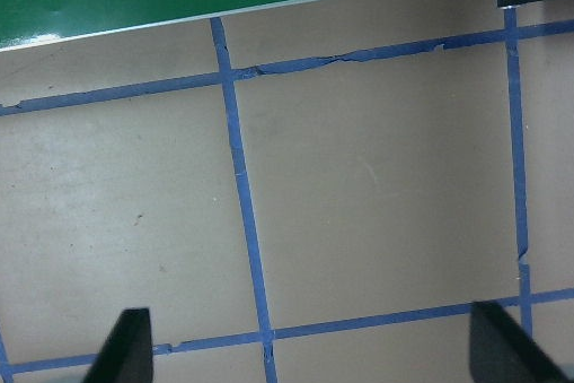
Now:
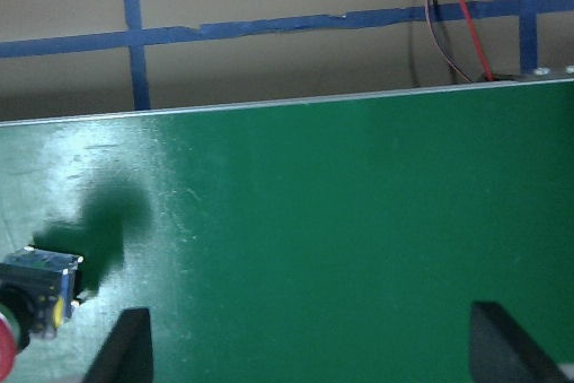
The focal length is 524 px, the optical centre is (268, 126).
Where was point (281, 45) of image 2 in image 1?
out of view
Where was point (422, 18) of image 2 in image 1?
out of view
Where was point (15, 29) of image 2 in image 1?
out of view
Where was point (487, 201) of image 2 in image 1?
out of view
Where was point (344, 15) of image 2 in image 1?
out of view
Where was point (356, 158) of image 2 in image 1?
out of view
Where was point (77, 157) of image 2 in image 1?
out of view
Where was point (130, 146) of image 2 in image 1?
out of view
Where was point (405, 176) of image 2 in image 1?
out of view
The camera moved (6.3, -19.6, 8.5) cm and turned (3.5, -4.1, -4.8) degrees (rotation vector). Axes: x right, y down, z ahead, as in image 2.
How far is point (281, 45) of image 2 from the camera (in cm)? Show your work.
Same point in image 1: out of view, so can't triangulate
Depth by eye: about 32.2 cm
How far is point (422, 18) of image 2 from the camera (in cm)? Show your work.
Same point in image 1: out of view, so can't triangulate
Depth by eye: about 31.3 cm
